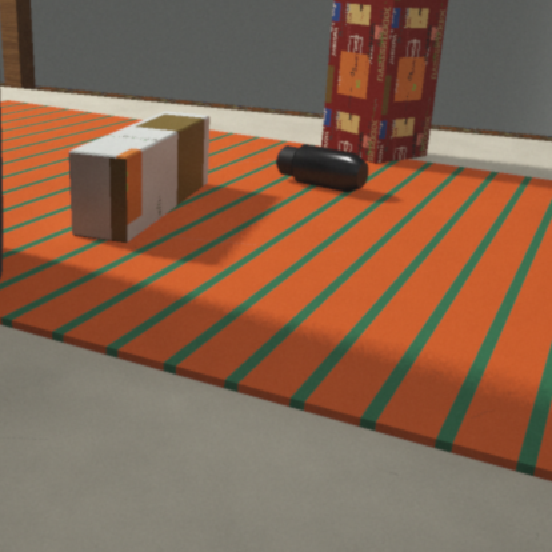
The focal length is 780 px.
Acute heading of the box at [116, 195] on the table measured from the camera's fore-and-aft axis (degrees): 12 degrees
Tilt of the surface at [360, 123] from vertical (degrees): 0 degrees
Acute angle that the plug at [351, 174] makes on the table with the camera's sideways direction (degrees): 32 degrees
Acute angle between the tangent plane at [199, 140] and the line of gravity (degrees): 0 degrees
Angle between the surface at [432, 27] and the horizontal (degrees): 90 degrees
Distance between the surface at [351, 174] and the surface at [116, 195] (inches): 5.7in
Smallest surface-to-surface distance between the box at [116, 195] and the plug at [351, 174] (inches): 1.6in
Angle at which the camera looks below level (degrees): 21 degrees
